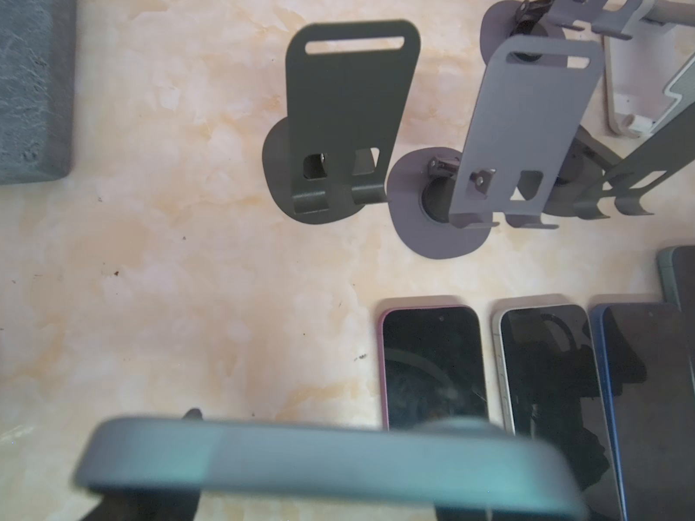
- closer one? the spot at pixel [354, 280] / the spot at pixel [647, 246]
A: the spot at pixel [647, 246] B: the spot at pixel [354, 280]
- B
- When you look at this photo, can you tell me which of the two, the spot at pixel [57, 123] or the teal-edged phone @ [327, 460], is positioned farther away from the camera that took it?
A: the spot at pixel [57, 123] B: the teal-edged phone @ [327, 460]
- A
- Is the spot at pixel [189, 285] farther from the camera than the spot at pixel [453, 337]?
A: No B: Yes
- A
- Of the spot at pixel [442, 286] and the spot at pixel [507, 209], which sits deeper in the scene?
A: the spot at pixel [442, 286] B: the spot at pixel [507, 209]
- A
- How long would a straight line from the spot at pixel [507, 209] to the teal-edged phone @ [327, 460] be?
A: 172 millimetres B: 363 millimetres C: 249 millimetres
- A
